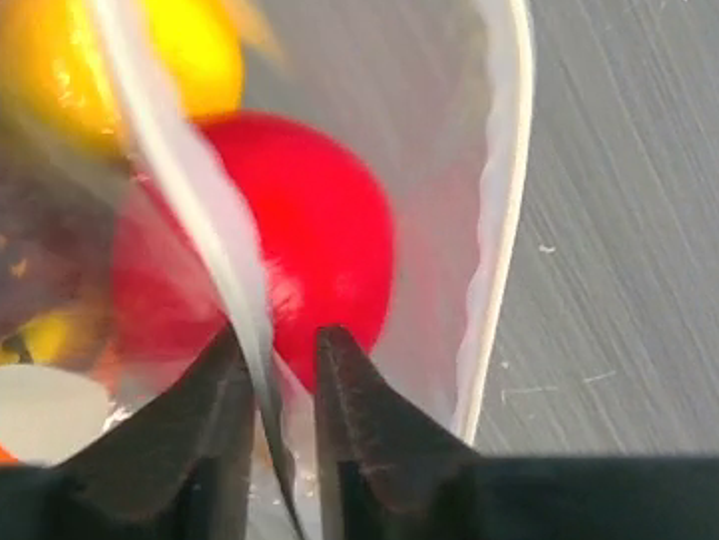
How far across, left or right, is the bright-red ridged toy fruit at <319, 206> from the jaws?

0.8 cm right

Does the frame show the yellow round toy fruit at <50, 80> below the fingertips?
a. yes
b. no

b

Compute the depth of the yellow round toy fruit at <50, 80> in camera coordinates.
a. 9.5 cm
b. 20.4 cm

b

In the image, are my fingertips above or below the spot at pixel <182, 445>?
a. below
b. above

b

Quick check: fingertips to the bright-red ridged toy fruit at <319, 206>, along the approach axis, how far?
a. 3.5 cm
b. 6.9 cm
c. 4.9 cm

c

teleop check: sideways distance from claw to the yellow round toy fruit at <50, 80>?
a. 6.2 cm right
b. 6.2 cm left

b

